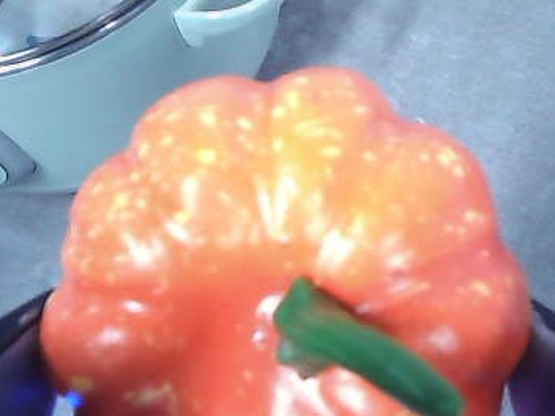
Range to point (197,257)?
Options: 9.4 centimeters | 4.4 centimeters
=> 9.4 centimeters
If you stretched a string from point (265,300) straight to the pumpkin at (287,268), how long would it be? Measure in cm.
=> 0.5 centimeters
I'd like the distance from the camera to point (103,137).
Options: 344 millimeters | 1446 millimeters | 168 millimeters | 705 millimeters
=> 344 millimeters
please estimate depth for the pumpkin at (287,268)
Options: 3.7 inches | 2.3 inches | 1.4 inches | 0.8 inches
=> 3.7 inches
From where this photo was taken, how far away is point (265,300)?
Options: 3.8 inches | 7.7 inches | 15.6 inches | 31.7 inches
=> 3.8 inches
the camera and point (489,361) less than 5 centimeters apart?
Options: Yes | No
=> No
